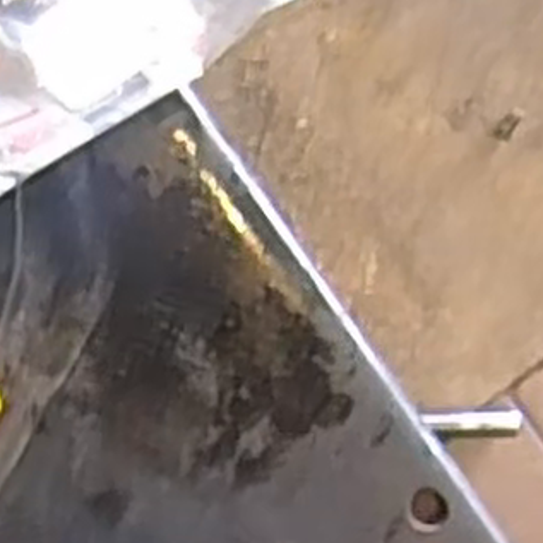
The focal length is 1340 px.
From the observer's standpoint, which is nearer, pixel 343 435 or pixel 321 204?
pixel 343 435

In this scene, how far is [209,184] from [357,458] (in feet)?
0.33

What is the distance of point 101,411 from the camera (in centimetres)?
42.9

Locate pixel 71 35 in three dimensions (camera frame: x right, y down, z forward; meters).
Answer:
(-0.064, -0.075, 0.419)

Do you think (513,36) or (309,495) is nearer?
(309,495)

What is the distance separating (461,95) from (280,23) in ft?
0.35

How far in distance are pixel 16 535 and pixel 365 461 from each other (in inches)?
4.51

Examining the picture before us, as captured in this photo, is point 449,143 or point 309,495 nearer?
point 309,495

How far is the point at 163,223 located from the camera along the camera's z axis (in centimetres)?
43.2

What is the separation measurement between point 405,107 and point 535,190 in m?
0.08

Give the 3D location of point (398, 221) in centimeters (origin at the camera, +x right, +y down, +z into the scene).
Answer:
(6.8, -2.7, 72.8)

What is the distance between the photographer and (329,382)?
430 mm

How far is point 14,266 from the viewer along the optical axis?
43.0 cm

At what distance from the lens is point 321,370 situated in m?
0.43

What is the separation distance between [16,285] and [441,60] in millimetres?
362

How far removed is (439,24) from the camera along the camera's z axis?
0.72 m

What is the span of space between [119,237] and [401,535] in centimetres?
13.1

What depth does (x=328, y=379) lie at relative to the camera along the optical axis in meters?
0.43

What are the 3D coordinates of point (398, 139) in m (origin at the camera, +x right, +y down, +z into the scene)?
(0.068, -0.071, 0.725)

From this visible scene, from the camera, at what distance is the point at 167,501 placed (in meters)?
0.43

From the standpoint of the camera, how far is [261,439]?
42.9 cm
